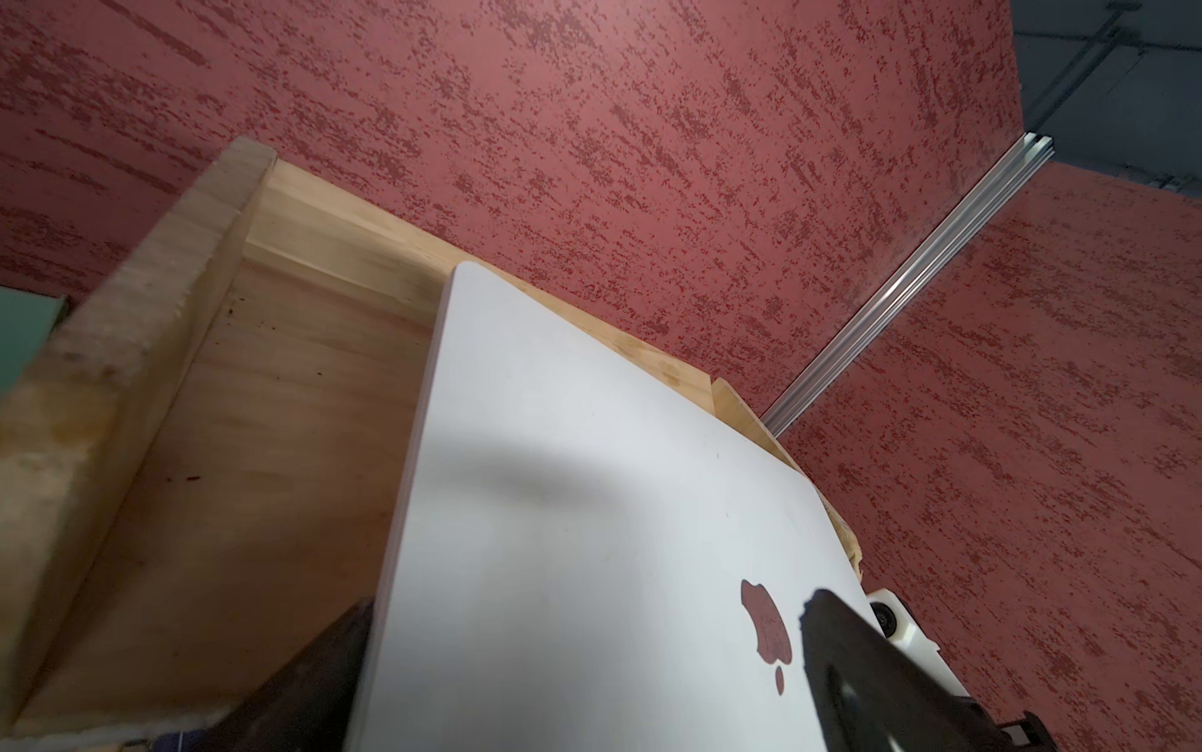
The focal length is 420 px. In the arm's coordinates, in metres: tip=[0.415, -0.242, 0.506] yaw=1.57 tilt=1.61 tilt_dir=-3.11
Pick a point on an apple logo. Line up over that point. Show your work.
Apple logo: at (774, 648)
Spot straight below the gripper: (561, 649)
Offset right in the picture: about 0.101 m
Offset up in the picture: about 0.044 m
Picture right, in the arm's axes = (cos(yaw), sin(yaw)) = (cos(1.57), sin(1.57)) = (0.001, 1.000)
Picture up, in the arm's axes = (-sin(yaw), cos(yaw)) = (-1.000, 0.001)
Move = offset right * picture right + offset up * picture up = 0.101 * (0.001, 1.000) + 0.044 * (-1.000, 0.001) = (-0.044, 0.101) m
New position = tip + move = (0.415, -0.242) + (-0.044, 0.101) = (0.371, -0.141) m
Distance to move = sqrt((-0.044)^2 + 0.101^2) = 0.110 m
Lined up before the move (within 0.02 m)? 0.110 >= 0.02, so no
